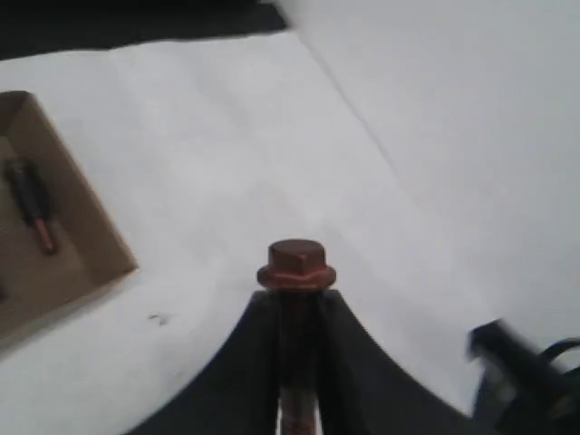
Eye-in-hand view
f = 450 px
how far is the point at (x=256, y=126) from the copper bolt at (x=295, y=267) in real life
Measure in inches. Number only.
20.4

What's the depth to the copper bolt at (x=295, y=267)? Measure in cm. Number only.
10.6

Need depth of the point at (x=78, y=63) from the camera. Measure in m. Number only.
0.445

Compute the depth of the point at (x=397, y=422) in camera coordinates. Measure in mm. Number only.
62

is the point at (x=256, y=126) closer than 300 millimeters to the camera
No.

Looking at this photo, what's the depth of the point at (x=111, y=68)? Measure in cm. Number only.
47.4

